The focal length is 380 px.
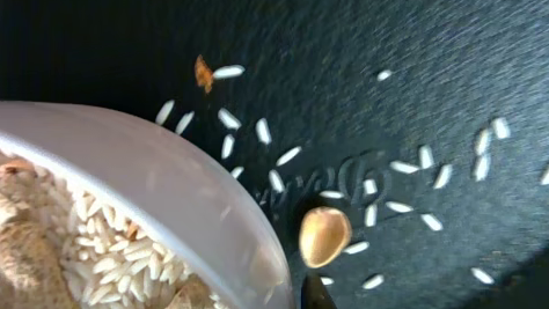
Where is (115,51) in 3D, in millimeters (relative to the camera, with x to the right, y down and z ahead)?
(-39, -26, 96)

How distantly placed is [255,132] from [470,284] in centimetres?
8.1

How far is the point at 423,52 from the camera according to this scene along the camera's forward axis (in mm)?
90

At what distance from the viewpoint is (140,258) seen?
0.311 ft

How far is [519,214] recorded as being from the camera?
0.104 meters

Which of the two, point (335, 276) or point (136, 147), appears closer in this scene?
point (136, 147)

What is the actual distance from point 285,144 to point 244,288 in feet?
0.138

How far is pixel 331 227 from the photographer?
107 millimetres

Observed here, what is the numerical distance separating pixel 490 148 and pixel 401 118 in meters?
0.026

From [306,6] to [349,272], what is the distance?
0.252 ft

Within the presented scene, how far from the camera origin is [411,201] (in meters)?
0.104

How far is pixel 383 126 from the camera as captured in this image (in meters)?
0.097

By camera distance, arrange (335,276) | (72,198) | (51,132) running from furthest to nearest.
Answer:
(335,276) → (72,198) → (51,132)

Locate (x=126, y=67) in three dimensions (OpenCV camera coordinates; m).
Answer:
(-0.037, -0.022, 0.097)

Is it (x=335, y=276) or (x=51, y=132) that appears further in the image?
(x=335, y=276)

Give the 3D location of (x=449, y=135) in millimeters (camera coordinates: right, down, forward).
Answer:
(46, -5, 97)

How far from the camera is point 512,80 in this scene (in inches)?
3.58

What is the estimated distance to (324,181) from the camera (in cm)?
10.4

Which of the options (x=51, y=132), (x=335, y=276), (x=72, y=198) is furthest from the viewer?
(x=335, y=276)

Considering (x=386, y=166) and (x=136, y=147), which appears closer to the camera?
(x=136, y=147)

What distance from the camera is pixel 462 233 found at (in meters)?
0.107

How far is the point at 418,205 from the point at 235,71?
0.205 ft
